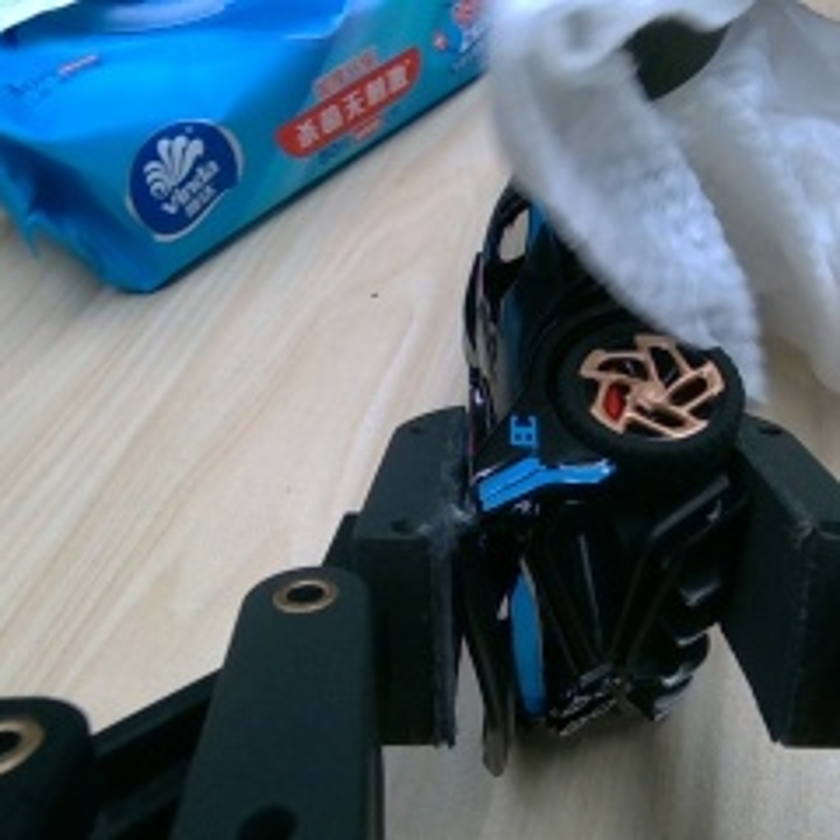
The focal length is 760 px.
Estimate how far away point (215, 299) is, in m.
0.226
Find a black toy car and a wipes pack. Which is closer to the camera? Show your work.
Black toy car: at (607, 407), depth ≈ 8.3 cm
Wipes pack: at (134, 117), depth ≈ 20.6 cm
Depths: 8.3 < 20.6
Closer: black toy car
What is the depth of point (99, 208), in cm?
20.9
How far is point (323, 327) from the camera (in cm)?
21.0
